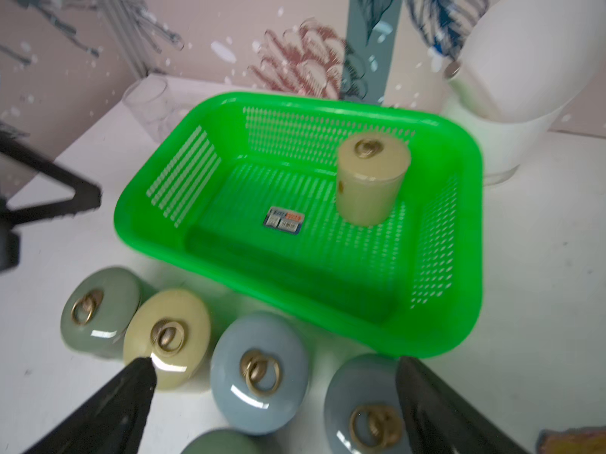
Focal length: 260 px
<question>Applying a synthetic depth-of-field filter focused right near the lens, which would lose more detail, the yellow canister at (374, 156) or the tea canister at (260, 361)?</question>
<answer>The yellow canister.</answer>
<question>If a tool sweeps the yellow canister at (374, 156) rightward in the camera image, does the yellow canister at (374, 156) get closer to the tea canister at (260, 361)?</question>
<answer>No.</answer>
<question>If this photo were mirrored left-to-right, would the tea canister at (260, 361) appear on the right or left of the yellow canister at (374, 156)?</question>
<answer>Right.</answer>
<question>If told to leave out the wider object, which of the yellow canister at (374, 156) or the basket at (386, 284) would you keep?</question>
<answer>The yellow canister.</answer>
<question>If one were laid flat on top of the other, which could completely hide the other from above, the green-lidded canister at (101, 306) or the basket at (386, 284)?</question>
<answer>The basket.</answer>
